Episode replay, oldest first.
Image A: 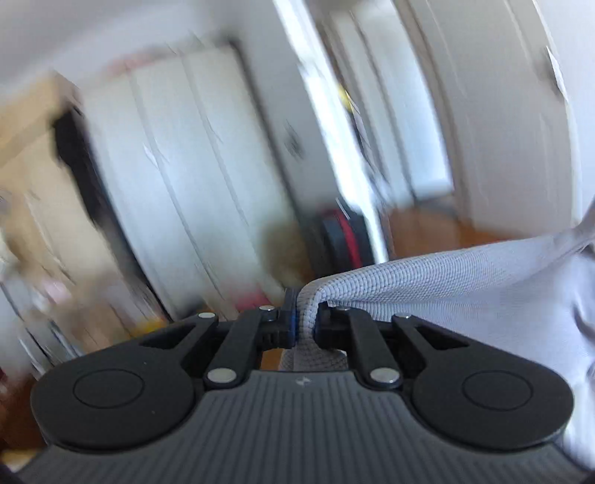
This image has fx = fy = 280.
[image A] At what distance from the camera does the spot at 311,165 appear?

~4.8 ft.

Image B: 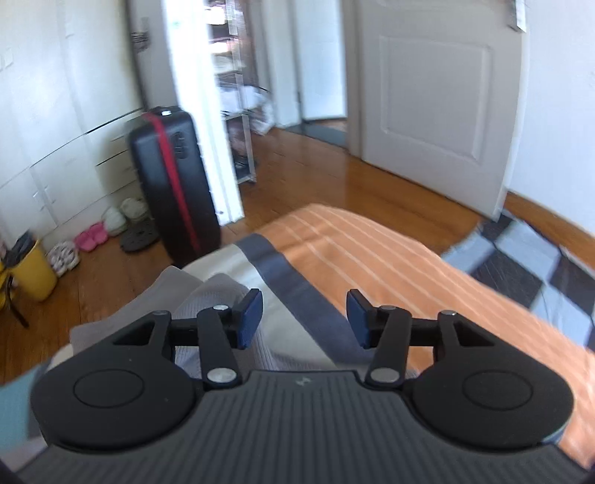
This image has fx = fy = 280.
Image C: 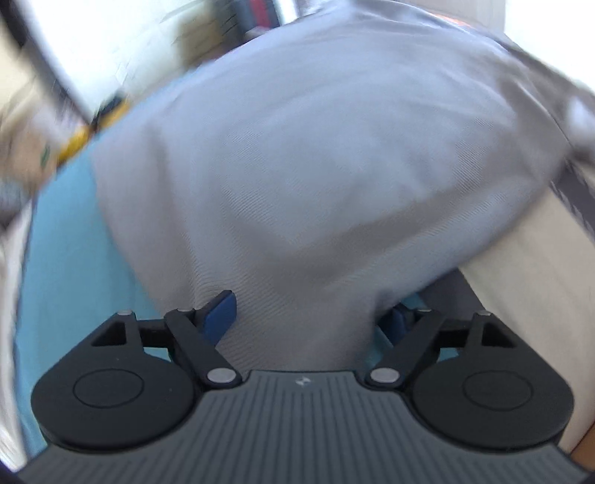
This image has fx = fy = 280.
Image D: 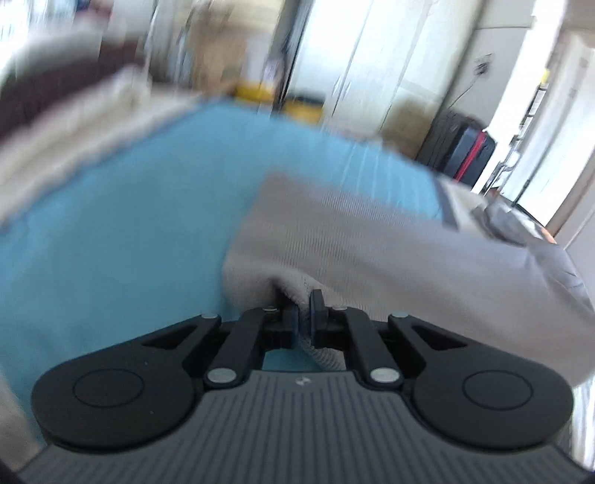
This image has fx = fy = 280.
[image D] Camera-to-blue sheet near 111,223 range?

~0.7 ft.

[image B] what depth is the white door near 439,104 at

~3.3 ft.

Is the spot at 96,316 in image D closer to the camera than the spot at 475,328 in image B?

No.

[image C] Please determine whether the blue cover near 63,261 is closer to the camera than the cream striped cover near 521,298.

No.

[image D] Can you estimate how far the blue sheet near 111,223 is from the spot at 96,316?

~0.3 ft.

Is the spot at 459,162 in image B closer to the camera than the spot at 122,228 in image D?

No.

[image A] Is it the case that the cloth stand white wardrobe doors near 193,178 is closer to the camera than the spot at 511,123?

No.

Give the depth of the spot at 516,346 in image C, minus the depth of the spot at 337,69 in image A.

-7.8 ft.

